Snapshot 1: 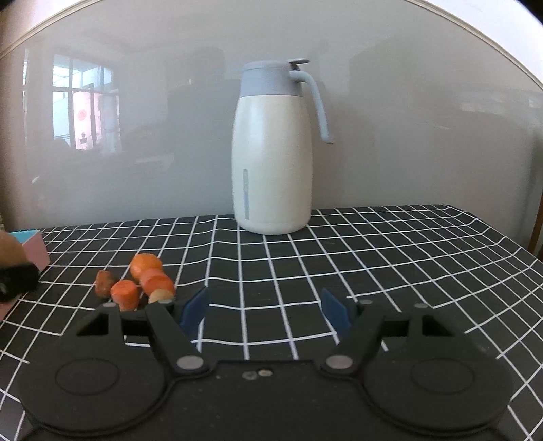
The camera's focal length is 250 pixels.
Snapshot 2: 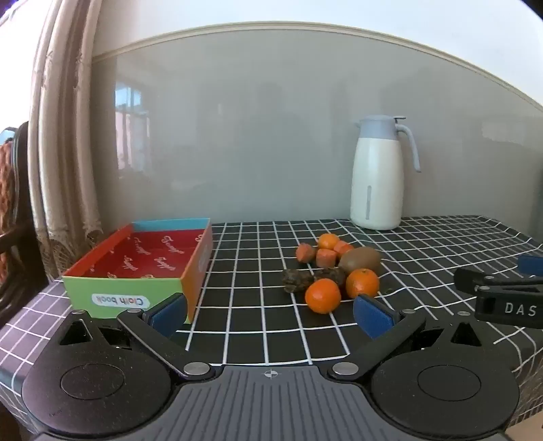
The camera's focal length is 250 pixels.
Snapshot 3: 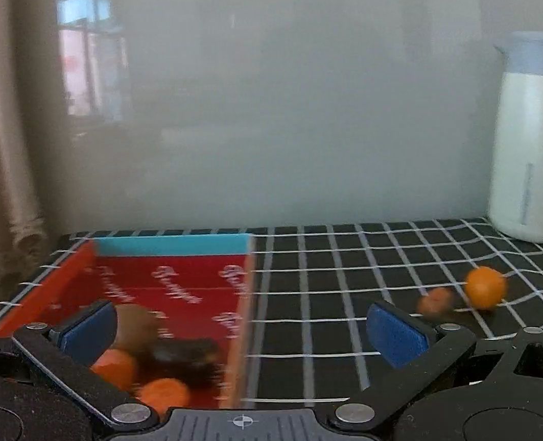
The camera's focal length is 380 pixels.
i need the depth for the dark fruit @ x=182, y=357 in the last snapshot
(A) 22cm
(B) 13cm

A

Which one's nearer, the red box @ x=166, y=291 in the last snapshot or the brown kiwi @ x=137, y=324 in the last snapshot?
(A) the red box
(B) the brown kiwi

B

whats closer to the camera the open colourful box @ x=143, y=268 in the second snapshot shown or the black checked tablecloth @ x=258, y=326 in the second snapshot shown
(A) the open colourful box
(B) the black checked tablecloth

B

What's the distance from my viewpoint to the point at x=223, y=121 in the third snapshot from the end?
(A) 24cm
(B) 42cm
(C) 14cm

B

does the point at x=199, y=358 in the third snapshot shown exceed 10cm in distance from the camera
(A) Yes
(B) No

A

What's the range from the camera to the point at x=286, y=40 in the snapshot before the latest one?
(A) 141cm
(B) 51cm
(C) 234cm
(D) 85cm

B

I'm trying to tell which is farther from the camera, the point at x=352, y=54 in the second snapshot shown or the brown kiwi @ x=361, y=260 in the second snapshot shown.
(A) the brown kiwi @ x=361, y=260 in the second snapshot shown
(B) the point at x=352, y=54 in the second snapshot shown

B

